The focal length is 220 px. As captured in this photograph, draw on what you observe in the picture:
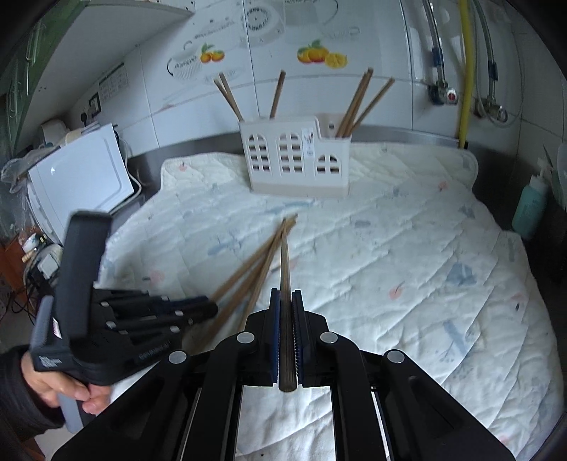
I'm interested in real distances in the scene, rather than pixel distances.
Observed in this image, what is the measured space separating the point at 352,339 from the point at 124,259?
354mm

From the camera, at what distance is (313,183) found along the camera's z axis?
364 millimetres

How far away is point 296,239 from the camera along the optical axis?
0.943 feet

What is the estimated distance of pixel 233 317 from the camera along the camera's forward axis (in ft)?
0.655

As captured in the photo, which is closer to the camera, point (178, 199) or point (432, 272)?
point (432, 272)

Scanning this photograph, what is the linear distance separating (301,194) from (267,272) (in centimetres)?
19.0

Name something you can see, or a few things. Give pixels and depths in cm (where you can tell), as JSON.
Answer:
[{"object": "cream utensil holder", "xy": [293, 159], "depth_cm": 34.8}, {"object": "teal bottle", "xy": [532, 205]}, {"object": "white appliance", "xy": [81, 174]}]

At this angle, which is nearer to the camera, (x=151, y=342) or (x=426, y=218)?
(x=151, y=342)

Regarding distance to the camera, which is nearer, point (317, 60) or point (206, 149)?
point (317, 60)

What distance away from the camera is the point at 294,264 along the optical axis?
0.826 ft

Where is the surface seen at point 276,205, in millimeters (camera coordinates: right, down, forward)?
(-10, -61, 367)

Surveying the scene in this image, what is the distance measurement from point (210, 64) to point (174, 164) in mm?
279

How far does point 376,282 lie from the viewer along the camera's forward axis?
0.214 meters

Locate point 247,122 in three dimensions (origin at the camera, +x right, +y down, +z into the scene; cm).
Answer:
(-6.1, -20.3, 33.3)

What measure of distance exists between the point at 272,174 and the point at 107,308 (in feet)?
1.086

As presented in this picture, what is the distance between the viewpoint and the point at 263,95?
0.392m

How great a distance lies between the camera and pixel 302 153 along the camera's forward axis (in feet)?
1.101

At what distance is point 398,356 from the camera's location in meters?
0.064
